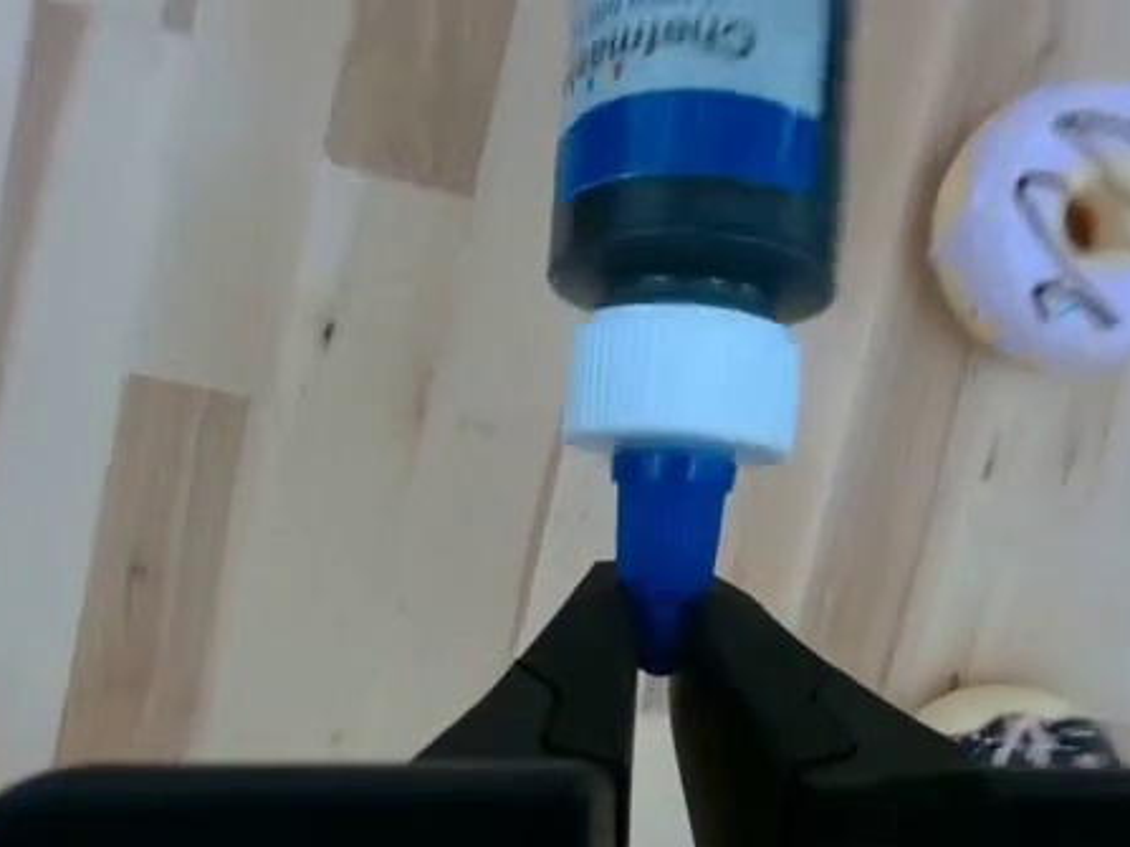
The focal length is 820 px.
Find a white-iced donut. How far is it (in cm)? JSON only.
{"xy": [1088, 193], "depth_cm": 23.2}
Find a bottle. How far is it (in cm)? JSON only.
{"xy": [701, 150], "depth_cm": 8.5}
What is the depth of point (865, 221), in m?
0.257
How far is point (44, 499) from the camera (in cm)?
24.7
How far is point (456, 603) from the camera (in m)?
0.259
